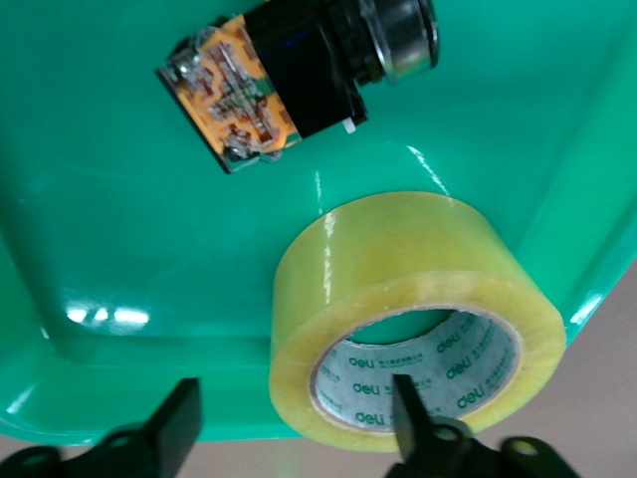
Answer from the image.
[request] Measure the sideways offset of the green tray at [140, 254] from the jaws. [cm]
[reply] Best guess: 6.3 cm to the left.
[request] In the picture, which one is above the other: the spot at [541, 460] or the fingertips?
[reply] In the picture, the fingertips are above the spot at [541, 460].
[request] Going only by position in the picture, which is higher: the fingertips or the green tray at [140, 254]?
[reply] In the picture, the green tray at [140, 254] appears higher than the fingertips.
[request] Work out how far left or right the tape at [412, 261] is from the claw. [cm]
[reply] For the tape at [412, 261]: 3.9 cm to the right.
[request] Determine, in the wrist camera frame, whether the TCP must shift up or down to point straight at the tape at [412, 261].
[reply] In the picture, up.
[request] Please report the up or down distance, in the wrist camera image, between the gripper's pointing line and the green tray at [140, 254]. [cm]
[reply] Jog 5.8 cm up.
